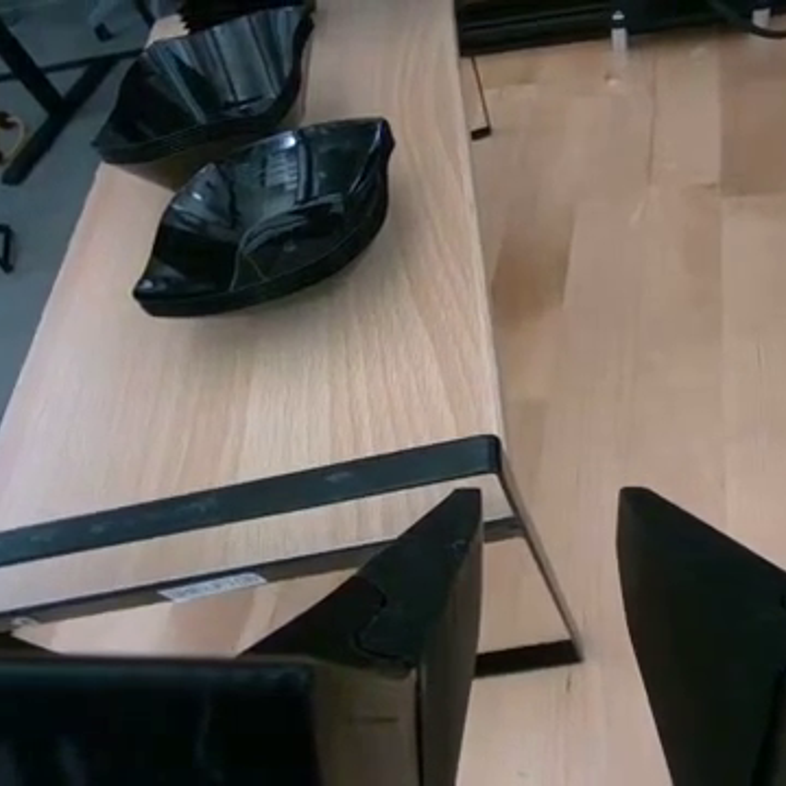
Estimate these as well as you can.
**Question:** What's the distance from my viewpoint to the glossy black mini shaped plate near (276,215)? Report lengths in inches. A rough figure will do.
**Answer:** 10

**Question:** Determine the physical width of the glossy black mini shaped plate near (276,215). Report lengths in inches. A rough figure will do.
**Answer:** 4

